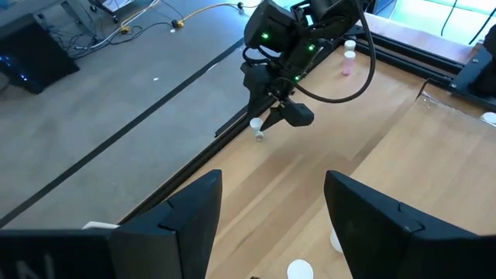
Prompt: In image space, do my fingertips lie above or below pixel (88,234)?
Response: Above.

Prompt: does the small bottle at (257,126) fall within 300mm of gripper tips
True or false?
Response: False.

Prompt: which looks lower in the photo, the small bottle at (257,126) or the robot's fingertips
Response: The robot's fingertips.

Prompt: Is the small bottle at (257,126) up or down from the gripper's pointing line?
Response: Down.

